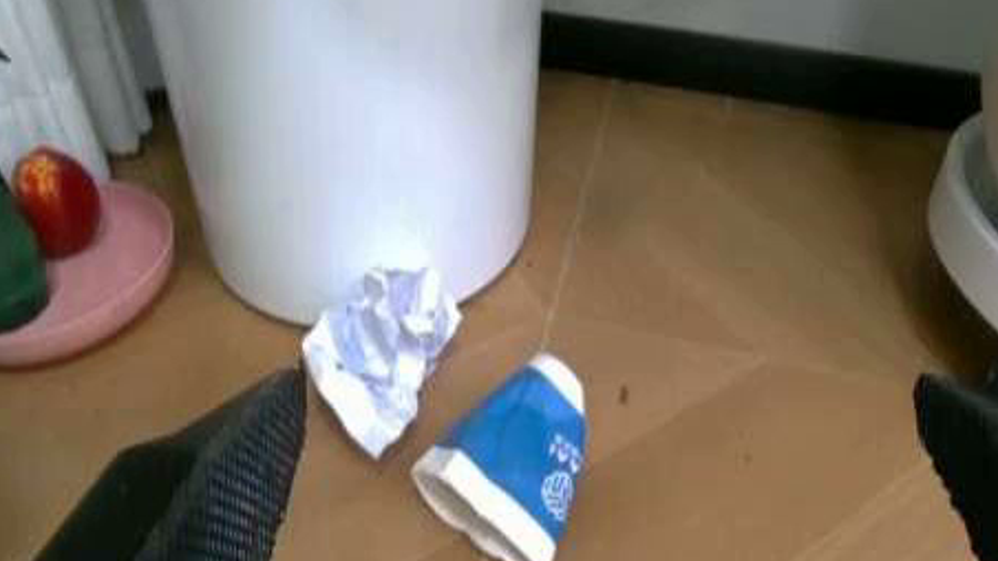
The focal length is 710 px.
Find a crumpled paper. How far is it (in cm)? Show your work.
Position in the image: (380, 347)
Opposite edges: (329, 406), (449, 292)
Span in pixels = √((449 − 329)² + (406 − 292)²) = 166 px
Actual span ≈ 13.4 cm
Depth = focal length × actual span ÷ span in pixels = 710 × 13.4 ÷ 166 = 57.3 cm
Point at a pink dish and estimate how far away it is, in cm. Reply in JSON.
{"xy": [78, 297], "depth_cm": 65.7}
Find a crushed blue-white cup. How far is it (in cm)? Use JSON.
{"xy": [504, 467], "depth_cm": 51.4}
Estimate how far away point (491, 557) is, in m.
0.52
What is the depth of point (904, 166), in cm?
88.0
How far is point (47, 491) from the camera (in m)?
0.55
